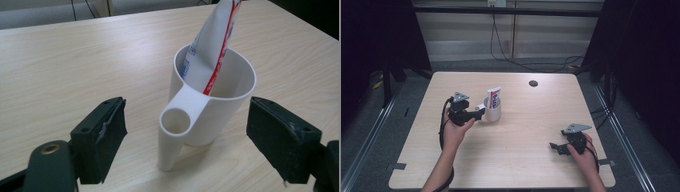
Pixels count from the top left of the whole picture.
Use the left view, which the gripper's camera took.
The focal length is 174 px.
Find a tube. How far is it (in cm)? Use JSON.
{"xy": [212, 51], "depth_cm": 14.7}
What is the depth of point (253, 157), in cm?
21.1
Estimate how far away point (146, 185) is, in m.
0.18
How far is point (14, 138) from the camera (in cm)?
19.1
